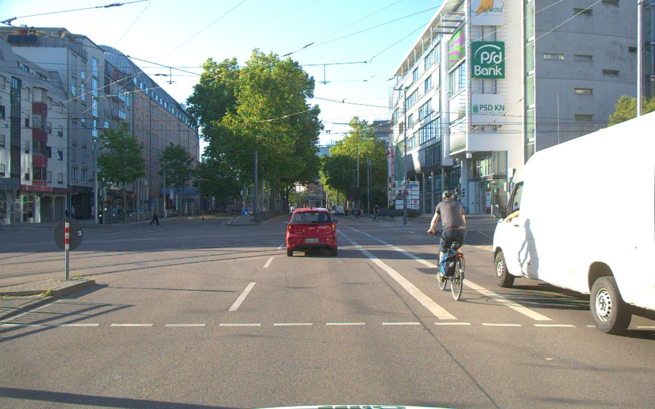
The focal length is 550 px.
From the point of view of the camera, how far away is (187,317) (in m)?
7.23

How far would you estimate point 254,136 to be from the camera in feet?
183

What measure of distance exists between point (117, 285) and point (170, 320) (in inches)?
144

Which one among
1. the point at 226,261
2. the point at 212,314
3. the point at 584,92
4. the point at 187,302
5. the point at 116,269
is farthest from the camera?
the point at 584,92

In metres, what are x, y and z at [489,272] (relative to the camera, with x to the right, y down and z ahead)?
(3.56, 1.55, 12.50)

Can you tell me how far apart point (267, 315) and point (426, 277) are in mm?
4934

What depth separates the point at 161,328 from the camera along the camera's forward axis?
672 centimetres

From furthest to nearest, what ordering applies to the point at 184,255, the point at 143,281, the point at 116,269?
the point at 184,255 → the point at 116,269 → the point at 143,281

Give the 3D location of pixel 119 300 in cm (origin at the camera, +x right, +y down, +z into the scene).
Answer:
(-335, 148, 864)

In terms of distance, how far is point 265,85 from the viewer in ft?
182

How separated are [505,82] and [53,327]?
188ft

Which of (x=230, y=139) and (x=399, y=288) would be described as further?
(x=230, y=139)

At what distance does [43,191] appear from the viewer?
62872mm

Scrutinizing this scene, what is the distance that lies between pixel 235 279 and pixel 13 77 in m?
56.4

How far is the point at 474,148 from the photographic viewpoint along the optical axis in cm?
6242

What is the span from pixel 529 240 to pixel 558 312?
199 centimetres

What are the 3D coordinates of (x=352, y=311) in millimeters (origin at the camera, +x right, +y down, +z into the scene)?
(273, 1499, 7836)

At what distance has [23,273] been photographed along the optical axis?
43.2 feet

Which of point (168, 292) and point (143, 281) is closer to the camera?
point (168, 292)

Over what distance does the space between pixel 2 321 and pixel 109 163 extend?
166 feet

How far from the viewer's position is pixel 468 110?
5785cm

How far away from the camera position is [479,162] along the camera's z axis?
6209 cm

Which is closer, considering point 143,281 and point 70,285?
point 70,285
